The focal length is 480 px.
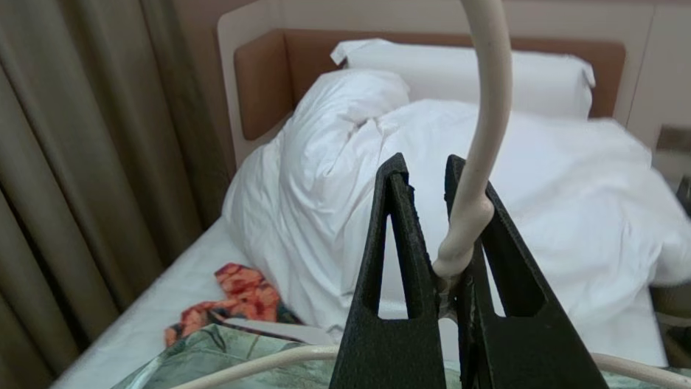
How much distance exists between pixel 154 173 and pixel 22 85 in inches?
21.10

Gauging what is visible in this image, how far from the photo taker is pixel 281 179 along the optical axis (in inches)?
43.70

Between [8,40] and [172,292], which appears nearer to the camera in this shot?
[172,292]

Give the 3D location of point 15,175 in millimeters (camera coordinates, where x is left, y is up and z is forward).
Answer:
(978, 58, 1508)

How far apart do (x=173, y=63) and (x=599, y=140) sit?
1.645m

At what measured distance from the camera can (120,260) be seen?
1.864 meters

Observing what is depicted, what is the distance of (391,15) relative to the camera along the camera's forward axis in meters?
1.579

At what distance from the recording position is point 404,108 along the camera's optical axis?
1.094 meters

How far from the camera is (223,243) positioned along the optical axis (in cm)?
135.6

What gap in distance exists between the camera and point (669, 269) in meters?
0.985

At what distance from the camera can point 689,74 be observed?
1343 millimetres

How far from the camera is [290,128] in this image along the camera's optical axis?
1198mm

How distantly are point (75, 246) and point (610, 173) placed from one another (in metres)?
1.640

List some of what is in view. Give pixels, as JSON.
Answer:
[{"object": "hanger", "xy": [470, 217]}]

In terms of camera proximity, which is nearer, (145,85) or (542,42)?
(542,42)

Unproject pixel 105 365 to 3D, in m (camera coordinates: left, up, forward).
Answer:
(0.503, -0.360, 1.052)

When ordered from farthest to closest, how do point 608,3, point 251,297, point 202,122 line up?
1. point 202,122
2. point 608,3
3. point 251,297

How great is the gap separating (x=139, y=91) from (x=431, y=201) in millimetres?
1404
